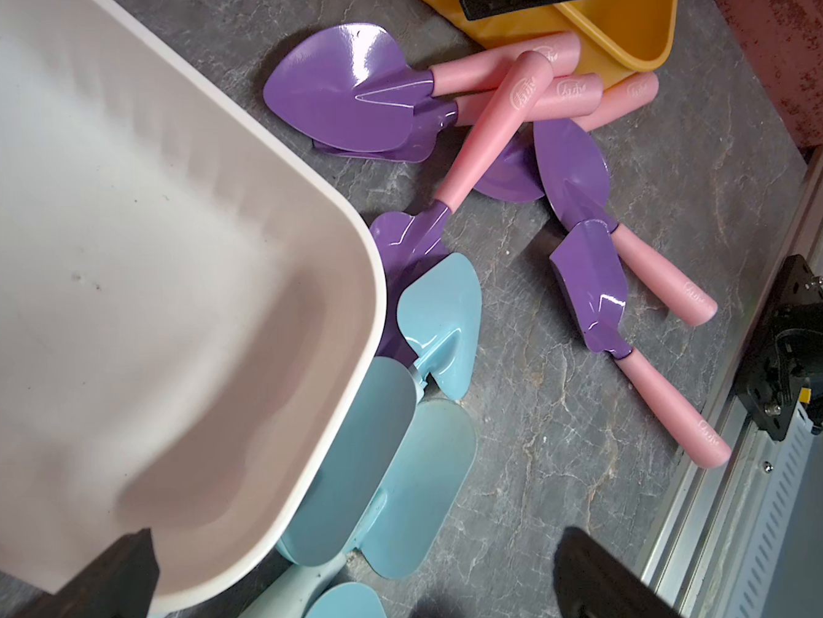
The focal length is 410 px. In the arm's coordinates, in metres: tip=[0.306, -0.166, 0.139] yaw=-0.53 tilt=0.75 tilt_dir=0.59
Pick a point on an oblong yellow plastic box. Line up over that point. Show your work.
Oblong yellow plastic box: pixel (640, 40)
Going straight down, the gripper lands at: (283, 492)
Error right in the picture ≈ 0.273 m
Error up in the picture ≈ 0.284 m
Picture right, in the arm's axes = (cos(yaw), sin(yaw)) = (cos(-0.53), sin(-0.53)) = (0.863, -0.506)
Picture up, in the arm's axes = (-sin(yaw), cos(yaw)) = (0.506, 0.863)
Move = error right × picture right + error up × picture up = 0.273 × (0.863, -0.506) + 0.284 × (0.506, 0.863) = (0.379, 0.107) m
Target = tip + move = (0.306, -0.166) + (0.379, 0.107) = (0.685, -0.059) m
Length of the move = √(0.379² + 0.107²) = 0.394 m
Lined up before the move (within 0.02 m)? 0.394 ≥ 0.02, so no
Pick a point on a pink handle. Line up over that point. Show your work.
Pink handle: pixel (689, 428)
Going straight down, the gripper lands at: (283, 492)
Error right in the picture ≈ 0.321 m
Error up in the picture ≈ 0.011 m
Picture right, in the arm's axes = (cos(yaw), sin(yaw)) = (cos(-0.53), sin(-0.53)) = (0.863, -0.506)
Picture up, in the arm's axes = (-sin(yaw), cos(yaw)) = (0.506, 0.863)
Move = error right × picture right + error up × picture up = 0.321 × (0.863, -0.506) + 0.011 × (0.506, 0.863) = (0.283, -0.153) m
Target = tip + move = (0.306, -0.166) + (0.283, -0.153) = (0.589, -0.319) m
Length of the move = √(0.283² + (-0.153)²) = 0.322 m
Lined up before the move (within 0.02 m)? 0.322 ≥ 0.02, so no
